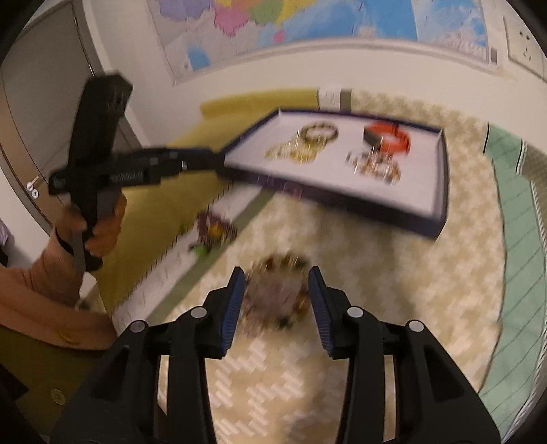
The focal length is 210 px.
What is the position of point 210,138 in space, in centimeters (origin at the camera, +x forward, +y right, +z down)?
(43.6, -14.7, -18.3)

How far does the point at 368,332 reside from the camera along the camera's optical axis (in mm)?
63

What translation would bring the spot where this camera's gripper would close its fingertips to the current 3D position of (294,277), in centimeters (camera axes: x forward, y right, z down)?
(4.3, 1.5, 1.2)

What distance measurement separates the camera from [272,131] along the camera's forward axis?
0.358 metres

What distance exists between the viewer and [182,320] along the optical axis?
0.203ft

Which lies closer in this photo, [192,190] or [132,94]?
[192,190]

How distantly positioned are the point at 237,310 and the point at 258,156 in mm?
263

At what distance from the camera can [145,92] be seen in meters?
0.777

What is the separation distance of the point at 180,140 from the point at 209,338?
1.857ft

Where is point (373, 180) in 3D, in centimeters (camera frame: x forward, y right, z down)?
(21.9, 11.2, -4.4)

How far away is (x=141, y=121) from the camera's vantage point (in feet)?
3.486

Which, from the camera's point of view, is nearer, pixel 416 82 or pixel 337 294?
pixel 337 294

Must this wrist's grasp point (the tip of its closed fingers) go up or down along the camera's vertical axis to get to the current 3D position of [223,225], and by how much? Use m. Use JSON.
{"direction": "up", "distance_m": 0.030}

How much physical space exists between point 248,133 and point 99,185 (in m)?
0.256

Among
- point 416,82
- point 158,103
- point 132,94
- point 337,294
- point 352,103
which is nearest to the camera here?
point 337,294

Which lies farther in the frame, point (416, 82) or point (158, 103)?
point (158, 103)

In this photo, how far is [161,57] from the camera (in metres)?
0.535

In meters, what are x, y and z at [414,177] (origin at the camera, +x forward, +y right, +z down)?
(0.206, 0.165, -0.050)

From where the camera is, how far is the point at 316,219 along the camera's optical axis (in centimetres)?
20.7

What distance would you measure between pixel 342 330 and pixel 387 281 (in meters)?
0.099

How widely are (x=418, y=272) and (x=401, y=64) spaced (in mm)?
342

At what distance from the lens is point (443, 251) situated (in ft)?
0.466

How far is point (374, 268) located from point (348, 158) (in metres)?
0.154

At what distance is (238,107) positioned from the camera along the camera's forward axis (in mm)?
512

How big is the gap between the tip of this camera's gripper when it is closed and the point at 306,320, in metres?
0.049

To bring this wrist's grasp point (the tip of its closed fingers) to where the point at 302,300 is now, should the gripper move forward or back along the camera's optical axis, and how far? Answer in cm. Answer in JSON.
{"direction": "forward", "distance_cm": 2.7}

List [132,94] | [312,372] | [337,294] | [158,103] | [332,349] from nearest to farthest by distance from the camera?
[332,349] < [337,294] < [312,372] < [158,103] < [132,94]
